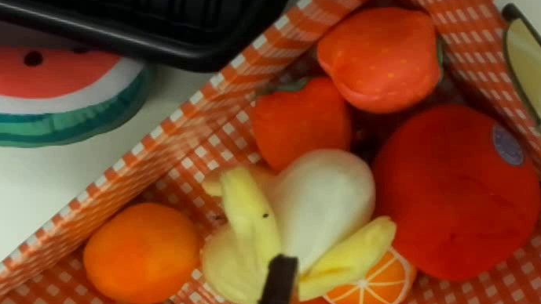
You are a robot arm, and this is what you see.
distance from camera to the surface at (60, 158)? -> 345 mm
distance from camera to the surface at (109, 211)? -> 296 mm
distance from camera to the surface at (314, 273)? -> 244 mm
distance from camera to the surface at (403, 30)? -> 247 mm
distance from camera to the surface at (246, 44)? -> 284 mm
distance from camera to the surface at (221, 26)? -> 305 mm
